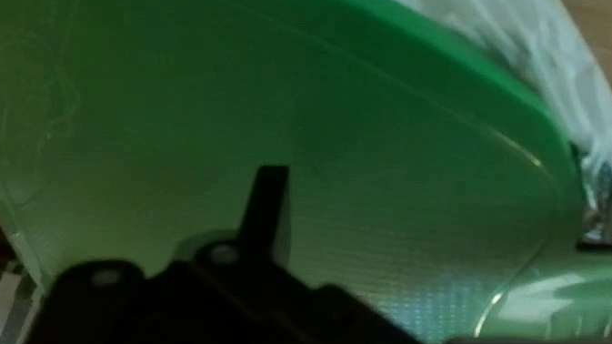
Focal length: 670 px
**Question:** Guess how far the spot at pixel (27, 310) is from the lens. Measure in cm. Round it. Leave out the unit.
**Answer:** 47

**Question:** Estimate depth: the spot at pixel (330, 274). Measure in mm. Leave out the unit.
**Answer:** 189

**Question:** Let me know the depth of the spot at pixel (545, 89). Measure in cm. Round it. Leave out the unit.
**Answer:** 15

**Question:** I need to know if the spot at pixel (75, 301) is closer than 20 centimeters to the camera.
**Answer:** yes

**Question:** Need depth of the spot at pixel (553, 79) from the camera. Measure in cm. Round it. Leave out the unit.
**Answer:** 15

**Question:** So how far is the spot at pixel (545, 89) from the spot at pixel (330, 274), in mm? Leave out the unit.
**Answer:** 78

